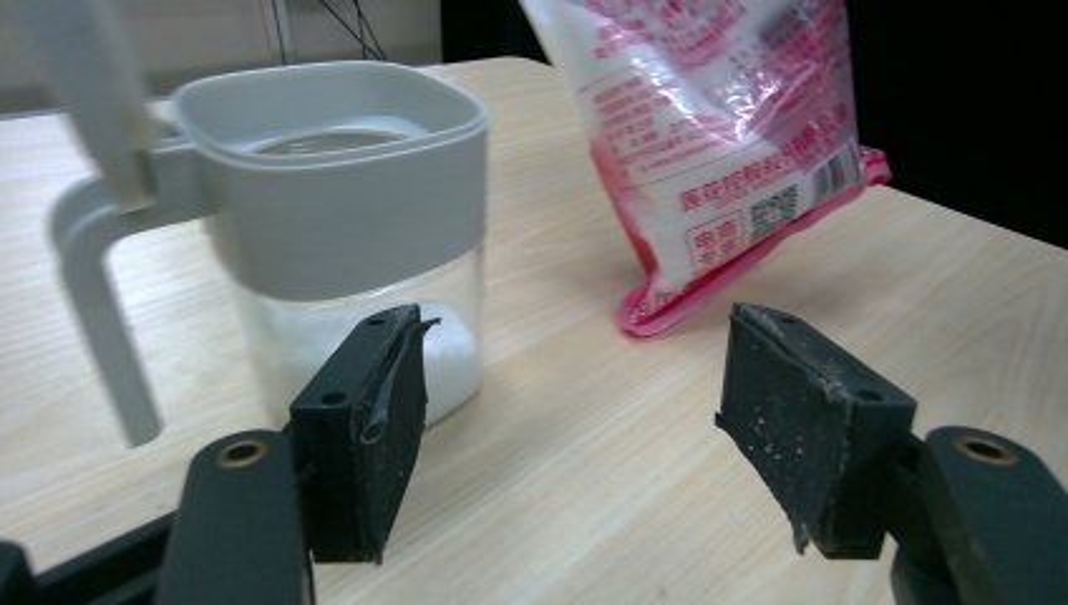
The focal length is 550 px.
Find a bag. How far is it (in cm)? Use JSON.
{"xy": [719, 124], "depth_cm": 21.6}
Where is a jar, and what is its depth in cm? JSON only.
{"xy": [341, 190], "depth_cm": 12.2}
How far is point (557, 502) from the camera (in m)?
0.172
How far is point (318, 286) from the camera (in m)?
0.133
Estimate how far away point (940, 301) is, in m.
0.284
